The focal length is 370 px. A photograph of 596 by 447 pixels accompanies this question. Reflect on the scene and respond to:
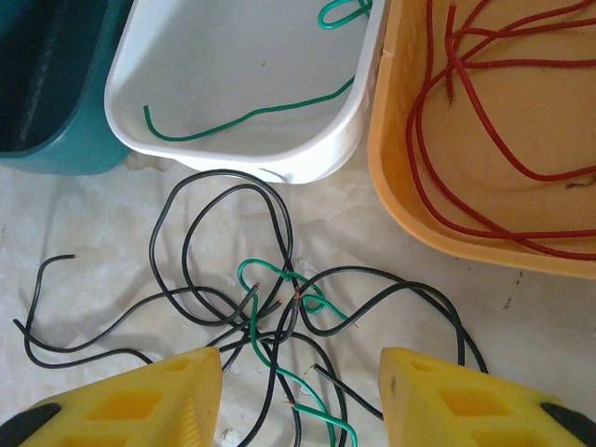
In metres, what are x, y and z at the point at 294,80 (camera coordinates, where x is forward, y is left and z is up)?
(0.260, 0.002, 0.105)

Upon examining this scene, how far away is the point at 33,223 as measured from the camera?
1.020ft

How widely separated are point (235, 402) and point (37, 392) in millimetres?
162

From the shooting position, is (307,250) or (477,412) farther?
(307,250)

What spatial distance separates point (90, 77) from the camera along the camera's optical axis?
0.232 metres

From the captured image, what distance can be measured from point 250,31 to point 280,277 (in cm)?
19.2

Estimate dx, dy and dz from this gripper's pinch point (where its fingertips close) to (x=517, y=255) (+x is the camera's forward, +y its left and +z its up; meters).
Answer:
(0.043, -0.081, 0.025)

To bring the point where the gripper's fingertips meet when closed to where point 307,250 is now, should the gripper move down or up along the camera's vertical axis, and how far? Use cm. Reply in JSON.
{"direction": "up", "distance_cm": 2.1}

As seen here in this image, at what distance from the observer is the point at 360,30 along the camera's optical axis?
0.252m

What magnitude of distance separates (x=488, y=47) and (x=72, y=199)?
328mm

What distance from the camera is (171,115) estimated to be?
0.881ft

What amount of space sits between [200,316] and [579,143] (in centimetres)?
24.5

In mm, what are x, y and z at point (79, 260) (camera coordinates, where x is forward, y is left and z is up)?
(286, 172, -26)

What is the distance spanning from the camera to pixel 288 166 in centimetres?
19.0

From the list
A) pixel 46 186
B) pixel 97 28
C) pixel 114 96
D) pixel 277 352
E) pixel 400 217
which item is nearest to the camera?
pixel 400 217

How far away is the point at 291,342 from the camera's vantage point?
221mm

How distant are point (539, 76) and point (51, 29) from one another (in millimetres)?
419

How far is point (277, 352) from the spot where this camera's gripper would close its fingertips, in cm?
11.6

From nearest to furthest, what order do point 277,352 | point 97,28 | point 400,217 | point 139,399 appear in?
point 139,399, point 400,217, point 277,352, point 97,28

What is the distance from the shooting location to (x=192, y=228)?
25.7cm

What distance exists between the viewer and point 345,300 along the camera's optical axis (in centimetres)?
21.7

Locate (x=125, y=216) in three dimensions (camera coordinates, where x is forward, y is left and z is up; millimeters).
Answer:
(282, 134, 8)

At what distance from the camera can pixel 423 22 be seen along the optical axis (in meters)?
0.231

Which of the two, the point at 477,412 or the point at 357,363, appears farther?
the point at 357,363

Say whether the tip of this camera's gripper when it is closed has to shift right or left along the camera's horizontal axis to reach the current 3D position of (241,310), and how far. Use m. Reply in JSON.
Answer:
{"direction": "left", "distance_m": 0.035}

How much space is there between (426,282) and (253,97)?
176 mm

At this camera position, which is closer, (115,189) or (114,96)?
(114,96)
